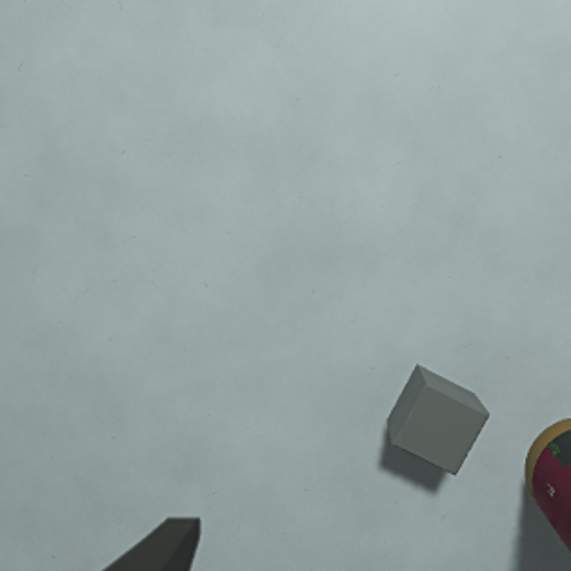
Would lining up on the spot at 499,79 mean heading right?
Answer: yes
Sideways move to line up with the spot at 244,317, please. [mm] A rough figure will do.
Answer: left by 66 millimeters
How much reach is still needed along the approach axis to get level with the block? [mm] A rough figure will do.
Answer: 204 millimeters
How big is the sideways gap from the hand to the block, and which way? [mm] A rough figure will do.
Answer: right by 47 millimeters
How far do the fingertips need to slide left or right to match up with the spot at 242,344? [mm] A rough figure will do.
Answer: left by 67 millimeters
